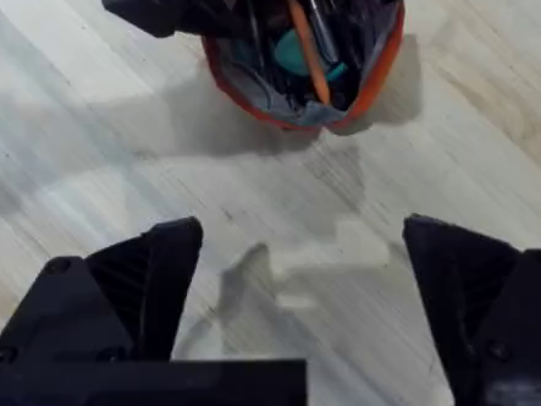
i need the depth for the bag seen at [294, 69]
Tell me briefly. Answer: Around 13.8 inches.
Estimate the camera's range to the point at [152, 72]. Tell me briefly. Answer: About 15.3 inches from the camera.
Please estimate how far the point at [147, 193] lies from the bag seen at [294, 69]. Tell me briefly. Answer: I get 6.3 inches.
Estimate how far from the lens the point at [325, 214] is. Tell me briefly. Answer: About 14.4 inches from the camera.
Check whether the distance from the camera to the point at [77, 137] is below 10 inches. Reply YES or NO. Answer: NO.
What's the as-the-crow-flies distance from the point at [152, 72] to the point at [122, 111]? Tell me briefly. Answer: That's roughly 1.6 inches.
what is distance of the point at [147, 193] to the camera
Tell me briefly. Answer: Somewhere near 15.0 inches.
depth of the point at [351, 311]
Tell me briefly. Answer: About 14.1 inches from the camera.
